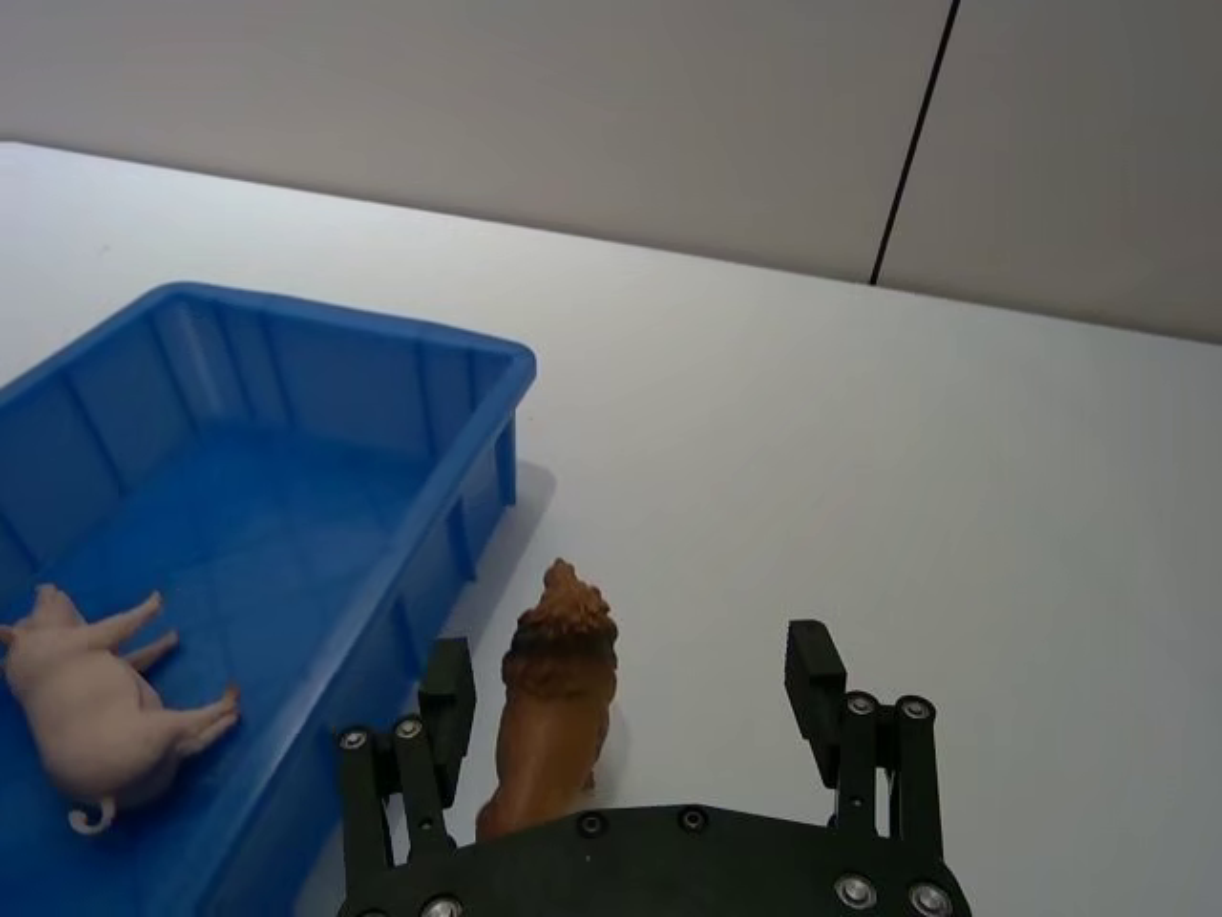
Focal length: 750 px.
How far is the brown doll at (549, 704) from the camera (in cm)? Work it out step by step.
Physical size ≈ 3.1 cm
Edge pixels: (504, 697), (610, 714)
Size in pixels = √((610 - 504)² + (714 - 697)²) = 107 px
Distance from the camera = focal length × physical size / size in pixels = 750 × 3.1 / 107 = 21.7 cm
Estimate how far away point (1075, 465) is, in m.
0.382
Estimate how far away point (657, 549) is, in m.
0.328
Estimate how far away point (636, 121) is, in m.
0.500
